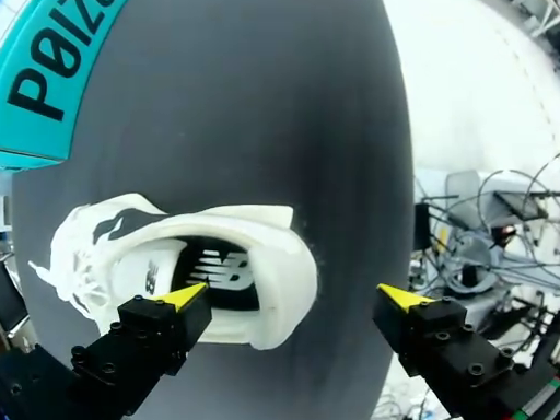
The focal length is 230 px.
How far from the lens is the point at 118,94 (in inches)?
8.08

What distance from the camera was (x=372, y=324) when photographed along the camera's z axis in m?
0.203

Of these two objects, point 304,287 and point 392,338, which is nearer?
point 392,338

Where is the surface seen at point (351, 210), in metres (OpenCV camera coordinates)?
(0.064, 0.001, 0.201)

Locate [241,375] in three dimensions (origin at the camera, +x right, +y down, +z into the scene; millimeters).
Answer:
(-47, 187, 209)

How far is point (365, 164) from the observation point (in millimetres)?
199

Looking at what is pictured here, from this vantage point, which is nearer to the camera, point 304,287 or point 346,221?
point 304,287

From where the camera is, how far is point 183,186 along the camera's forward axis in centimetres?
20.5

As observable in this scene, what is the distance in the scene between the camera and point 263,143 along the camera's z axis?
20.1 centimetres

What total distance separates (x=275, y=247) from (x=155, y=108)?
0.204 meters

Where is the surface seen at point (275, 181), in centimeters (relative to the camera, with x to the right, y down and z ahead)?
(-0.4, -2.5, 20.2)

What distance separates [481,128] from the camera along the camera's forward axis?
91.8cm

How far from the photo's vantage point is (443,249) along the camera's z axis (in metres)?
0.802

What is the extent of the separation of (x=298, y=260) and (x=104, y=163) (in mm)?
246

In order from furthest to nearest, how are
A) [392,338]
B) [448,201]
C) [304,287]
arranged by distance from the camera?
[448,201] > [304,287] > [392,338]

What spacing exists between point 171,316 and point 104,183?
0.734ft

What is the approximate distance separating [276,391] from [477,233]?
890 mm

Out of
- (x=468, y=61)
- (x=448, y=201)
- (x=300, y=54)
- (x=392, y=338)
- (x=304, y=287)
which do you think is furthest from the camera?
(x=468, y=61)

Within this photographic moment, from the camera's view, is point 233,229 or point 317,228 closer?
point 233,229

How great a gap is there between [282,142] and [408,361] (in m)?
0.187

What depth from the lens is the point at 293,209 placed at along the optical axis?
7.95 inches

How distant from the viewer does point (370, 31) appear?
0.194 meters

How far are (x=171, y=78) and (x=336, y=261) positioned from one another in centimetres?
25.6
